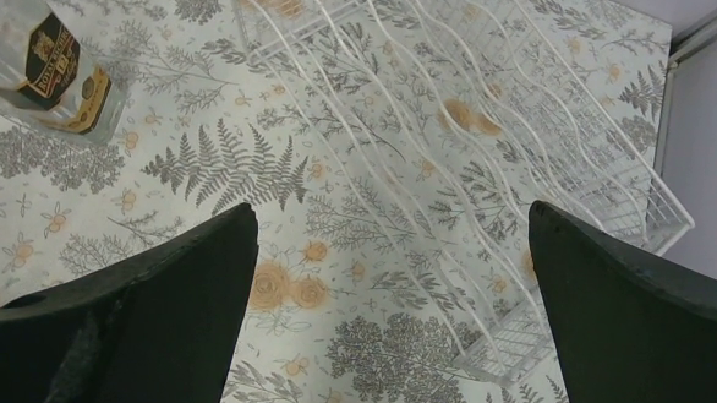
If the gripper pushed the bottle at x=55, y=88 sideways away from itself, which way would the bottle at x=55, y=88 slide, right or left, from the camera's view? Left.
If this photo were cropped to just its right half, would most of the bottle at x=55, y=88 survive the crop? No.
